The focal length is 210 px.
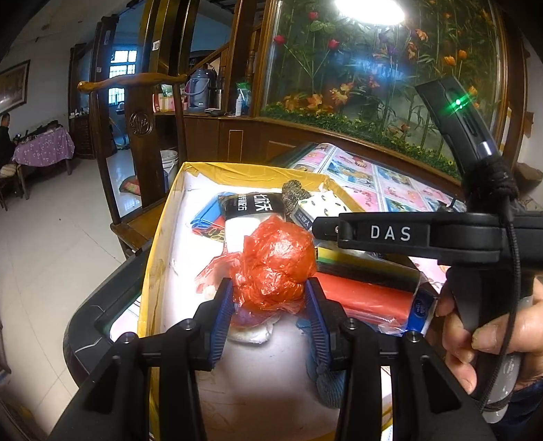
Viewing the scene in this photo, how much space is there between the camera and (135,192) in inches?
69.06

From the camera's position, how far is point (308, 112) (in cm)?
131.8

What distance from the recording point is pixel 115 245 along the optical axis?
3.885 ft

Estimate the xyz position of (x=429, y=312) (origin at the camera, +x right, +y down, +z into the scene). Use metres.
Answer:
(0.108, 0.061, 0.104)

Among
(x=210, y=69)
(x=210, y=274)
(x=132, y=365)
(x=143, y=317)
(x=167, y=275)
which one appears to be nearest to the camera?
(x=132, y=365)

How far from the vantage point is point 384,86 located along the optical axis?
105.2 centimetres

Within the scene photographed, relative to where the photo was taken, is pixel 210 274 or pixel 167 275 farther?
pixel 167 275

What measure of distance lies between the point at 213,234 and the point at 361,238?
0.148m

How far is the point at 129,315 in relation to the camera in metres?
0.135

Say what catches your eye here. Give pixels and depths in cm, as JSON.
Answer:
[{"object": "red roll", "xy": [368, 302], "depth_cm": 11.4}, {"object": "wooden chair", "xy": [140, 133], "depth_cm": 60.7}, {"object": "crumpled red plastic bag", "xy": [274, 264], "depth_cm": 11.4}]

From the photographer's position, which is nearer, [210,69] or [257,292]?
[257,292]

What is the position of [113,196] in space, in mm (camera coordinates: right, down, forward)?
(-539, -87, 573)

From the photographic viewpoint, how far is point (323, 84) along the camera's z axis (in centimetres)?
119.5

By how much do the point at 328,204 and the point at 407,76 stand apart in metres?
1.475

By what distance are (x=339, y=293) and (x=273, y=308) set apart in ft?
0.142

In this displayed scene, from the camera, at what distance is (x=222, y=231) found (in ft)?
0.669

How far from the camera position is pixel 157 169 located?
71.9 centimetres

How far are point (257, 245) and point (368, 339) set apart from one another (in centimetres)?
8.1
